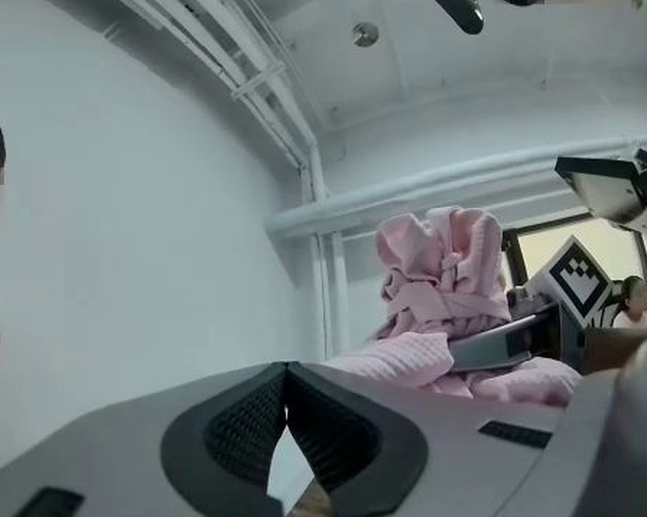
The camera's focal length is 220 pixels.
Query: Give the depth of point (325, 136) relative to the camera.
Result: 6.7 ft
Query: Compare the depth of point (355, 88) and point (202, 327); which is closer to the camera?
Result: Point (202, 327)
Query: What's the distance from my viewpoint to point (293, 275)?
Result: 6.4 ft
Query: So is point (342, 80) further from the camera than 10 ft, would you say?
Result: No
